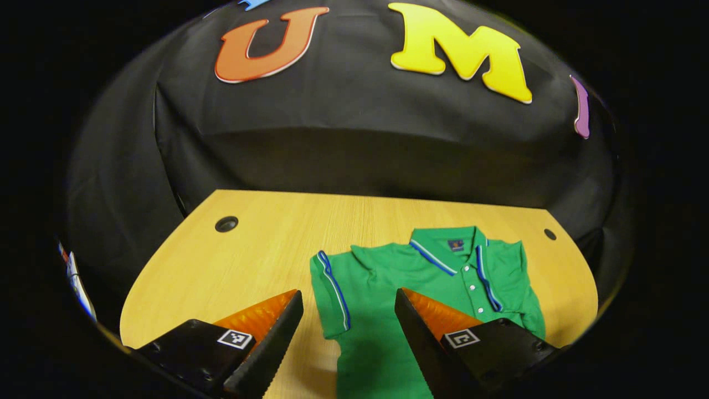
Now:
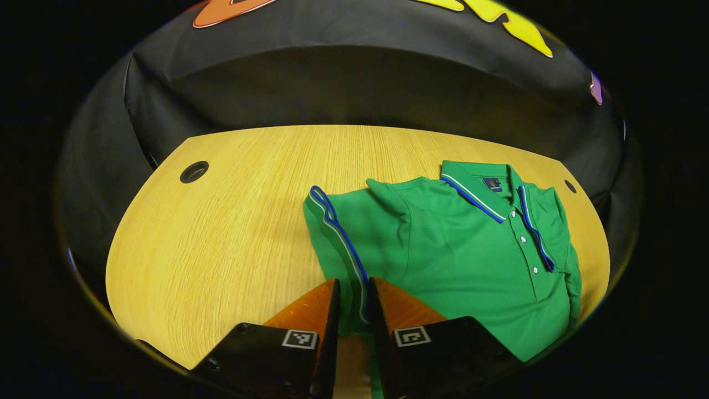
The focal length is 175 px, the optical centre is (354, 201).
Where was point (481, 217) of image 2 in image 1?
[435, 271]
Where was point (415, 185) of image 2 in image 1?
[387, 248]
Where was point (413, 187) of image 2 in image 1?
[385, 249]
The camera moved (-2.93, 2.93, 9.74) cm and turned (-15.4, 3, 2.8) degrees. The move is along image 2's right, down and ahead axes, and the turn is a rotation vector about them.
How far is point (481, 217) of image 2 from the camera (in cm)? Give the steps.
In image 1: (435, 271)
Lens distortion: too large to triangulate
Depth by eye ~ 16.3 cm
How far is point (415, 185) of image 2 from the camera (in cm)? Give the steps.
In image 1: (387, 248)
Lens distortion: too large to triangulate
Depth by eye ~ 19.1 cm
